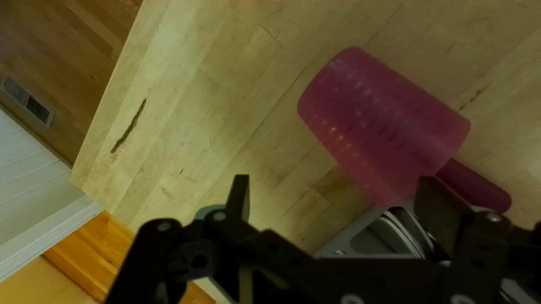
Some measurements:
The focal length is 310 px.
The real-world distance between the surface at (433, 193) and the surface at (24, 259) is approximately 72 inches.
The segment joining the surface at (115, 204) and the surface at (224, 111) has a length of 8 inches.
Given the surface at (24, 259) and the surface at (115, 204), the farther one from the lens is the surface at (24, 259).
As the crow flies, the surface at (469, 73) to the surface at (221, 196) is 9 inches.
